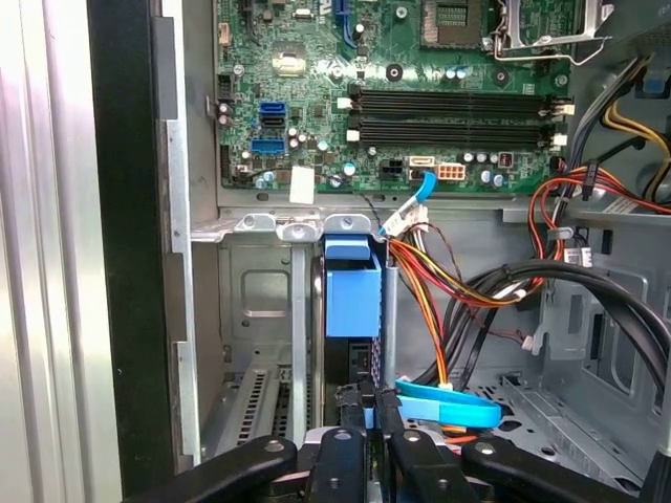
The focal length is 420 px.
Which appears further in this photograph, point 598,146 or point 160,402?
point 598,146

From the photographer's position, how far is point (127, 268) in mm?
140

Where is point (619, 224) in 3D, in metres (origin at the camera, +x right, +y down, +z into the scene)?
(0.173, -0.020, 0.251)

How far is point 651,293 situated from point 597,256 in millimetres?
50

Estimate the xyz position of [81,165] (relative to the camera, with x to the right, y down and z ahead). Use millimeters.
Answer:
(-187, -67, 302)

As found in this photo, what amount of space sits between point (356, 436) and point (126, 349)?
8.6 centimetres

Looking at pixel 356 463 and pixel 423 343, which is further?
pixel 423 343

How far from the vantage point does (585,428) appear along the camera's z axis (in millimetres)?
269

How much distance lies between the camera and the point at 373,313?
16.5 cm

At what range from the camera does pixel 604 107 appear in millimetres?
285

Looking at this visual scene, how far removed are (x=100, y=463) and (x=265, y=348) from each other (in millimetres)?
169

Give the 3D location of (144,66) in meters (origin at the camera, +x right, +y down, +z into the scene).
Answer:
(-0.061, -0.061, 0.131)

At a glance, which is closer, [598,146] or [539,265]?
[539,265]

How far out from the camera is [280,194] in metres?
0.299

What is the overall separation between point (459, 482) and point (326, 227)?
9.6cm

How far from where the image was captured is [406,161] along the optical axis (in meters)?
0.297

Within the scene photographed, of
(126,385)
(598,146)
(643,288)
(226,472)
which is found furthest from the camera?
(598,146)

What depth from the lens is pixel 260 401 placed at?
0.266 meters

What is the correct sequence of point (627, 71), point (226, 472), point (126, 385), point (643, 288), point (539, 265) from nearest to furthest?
point (226, 472), point (126, 385), point (643, 288), point (539, 265), point (627, 71)

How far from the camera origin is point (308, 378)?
0.176m

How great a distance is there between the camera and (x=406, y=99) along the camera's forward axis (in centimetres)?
28.9

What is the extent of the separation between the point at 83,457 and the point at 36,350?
96 millimetres

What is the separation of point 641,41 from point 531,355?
0.235 metres
